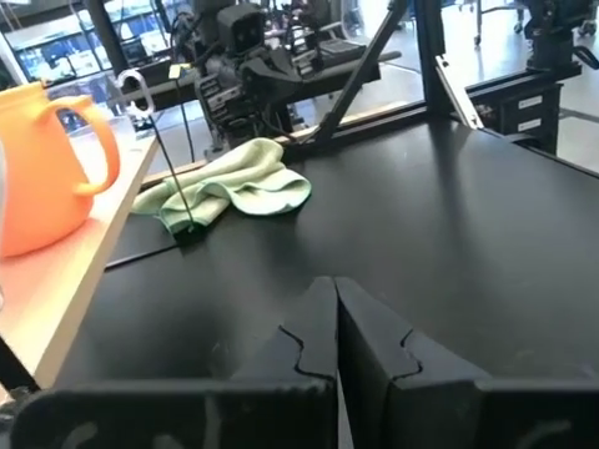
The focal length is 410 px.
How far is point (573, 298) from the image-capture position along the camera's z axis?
302 mm

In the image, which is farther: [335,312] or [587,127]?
[587,127]

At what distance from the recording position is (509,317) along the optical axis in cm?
30.2

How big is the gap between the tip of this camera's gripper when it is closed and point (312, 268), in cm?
31.3

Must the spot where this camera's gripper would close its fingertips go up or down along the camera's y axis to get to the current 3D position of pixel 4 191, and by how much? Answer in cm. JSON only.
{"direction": "up", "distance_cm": 3.5}

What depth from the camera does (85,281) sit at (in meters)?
0.21

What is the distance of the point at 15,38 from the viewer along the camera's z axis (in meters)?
3.96

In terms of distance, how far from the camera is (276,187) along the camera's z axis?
611 mm

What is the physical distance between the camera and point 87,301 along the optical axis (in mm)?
203

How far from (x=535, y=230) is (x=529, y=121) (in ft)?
1.62

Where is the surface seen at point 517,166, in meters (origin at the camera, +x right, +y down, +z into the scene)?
(0.268, -0.071, 0.497)

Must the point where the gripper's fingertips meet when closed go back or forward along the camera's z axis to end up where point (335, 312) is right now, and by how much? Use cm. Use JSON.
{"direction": "back", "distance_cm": 2.6}

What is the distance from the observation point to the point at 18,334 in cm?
17.0

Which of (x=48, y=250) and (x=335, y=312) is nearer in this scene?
(x=335, y=312)

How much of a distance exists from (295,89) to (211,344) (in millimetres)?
308

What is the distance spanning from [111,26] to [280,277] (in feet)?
3.48

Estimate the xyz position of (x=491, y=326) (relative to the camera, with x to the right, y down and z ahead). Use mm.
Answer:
(143, 76, 299)

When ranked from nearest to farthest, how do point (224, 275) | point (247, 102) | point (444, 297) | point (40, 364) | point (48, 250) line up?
point (40, 364), point (48, 250), point (444, 297), point (224, 275), point (247, 102)

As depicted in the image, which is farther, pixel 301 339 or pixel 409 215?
pixel 409 215

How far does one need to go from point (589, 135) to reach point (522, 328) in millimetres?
2787

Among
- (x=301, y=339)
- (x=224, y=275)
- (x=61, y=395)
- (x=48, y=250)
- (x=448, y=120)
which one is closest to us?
(x=61, y=395)

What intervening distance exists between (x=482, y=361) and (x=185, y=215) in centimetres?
43.2

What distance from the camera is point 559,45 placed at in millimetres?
731

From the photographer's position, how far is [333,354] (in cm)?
6.6

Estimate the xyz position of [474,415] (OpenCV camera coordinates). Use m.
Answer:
(0.017, 0.018, 0.038)

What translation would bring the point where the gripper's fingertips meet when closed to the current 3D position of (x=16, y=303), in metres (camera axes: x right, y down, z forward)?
(-0.148, 0.019, 0.085)

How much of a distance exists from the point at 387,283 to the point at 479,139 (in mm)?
345
